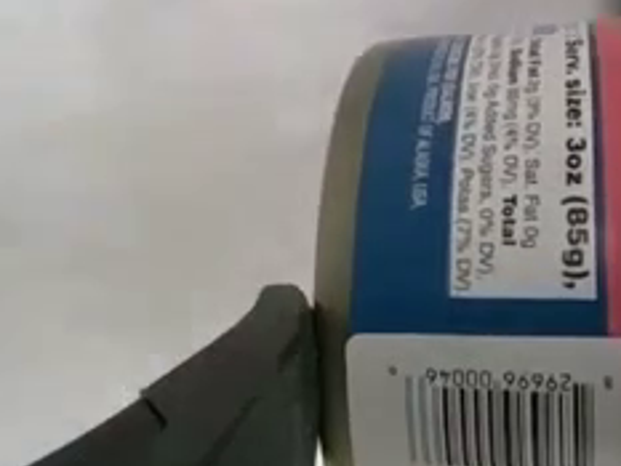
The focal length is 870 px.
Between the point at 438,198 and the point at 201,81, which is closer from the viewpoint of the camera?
the point at 438,198

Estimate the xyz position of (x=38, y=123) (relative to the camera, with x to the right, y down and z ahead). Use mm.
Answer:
(-56, -23, 188)

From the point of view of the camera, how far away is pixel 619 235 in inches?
3.32

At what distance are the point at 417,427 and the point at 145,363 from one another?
0.471 ft

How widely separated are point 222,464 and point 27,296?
13.6 cm

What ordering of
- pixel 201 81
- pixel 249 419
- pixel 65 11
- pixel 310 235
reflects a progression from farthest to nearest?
pixel 310 235 → pixel 201 81 → pixel 65 11 → pixel 249 419

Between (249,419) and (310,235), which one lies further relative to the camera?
(310,235)

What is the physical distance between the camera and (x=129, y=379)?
0.222 metres

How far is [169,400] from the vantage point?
76 millimetres

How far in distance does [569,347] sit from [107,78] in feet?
0.473

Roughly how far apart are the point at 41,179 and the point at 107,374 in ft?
0.172

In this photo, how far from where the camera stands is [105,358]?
0.702 feet

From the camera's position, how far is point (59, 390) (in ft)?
0.669

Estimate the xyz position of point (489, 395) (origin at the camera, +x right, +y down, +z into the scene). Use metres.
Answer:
(0.019, 0.017, 0.088)

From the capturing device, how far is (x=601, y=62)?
0.309 feet

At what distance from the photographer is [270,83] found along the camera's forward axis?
0.251 metres

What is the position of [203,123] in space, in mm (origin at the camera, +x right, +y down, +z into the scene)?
(-27, -29, 230)

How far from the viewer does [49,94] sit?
0.189m

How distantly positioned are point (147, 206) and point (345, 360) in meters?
0.133

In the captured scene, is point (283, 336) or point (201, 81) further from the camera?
point (201, 81)

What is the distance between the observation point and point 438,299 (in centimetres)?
9.0

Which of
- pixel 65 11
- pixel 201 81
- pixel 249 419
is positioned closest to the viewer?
pixel 249 419

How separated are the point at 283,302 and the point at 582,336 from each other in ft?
0.113
